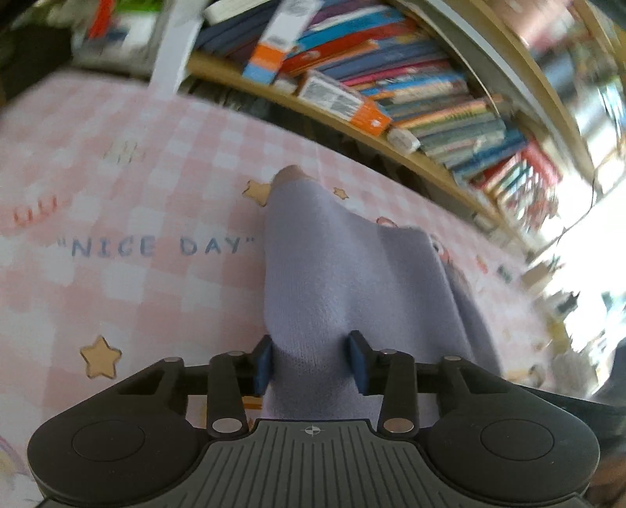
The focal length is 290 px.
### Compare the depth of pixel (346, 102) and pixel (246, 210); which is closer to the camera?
pixel (246, 210)

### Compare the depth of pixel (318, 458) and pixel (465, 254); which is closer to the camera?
pixel (318, 458)

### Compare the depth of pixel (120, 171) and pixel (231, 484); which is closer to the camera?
pixel (231, 484)

